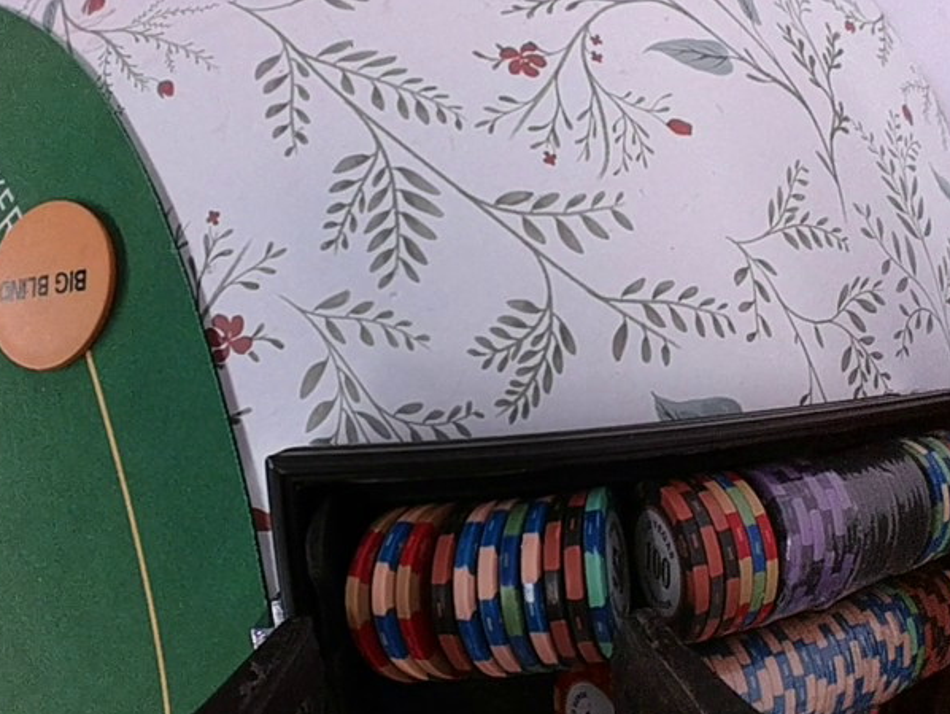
* **end effector to the orange disc axial:** 5.6 centimeters.
* **jaw alignment to the orange disc:** 11.5 centimeters left and 5.6 centimeters up.
